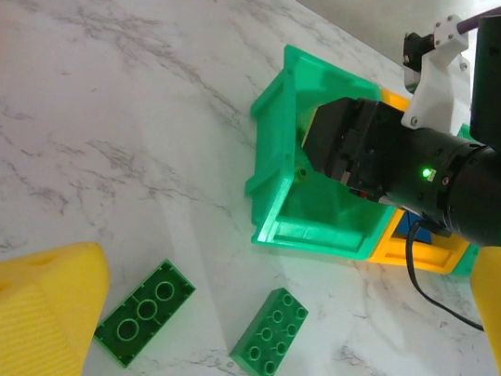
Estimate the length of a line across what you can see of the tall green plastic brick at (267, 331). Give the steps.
Physical span ≈ 3.4 cm
Opposite edges: (252, 322), (289, 346)
Span in pixels = √((289 − 252)² + (346 − 322)²) = 44 px
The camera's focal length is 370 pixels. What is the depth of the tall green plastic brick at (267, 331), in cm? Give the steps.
Distance from the camera = focal length × physical span ÷ span in pixels = 370 × 3.4 ÷ 44 = 28.6 cm
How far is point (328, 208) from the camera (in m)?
0.385
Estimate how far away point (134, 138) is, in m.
0.311
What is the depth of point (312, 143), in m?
0.287
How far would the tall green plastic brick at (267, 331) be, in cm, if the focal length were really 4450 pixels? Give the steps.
Distance from the camera = focal length × physical span ÷ span in pixels = 4450 × 3.4 ÷ 44 = 343.9 cm
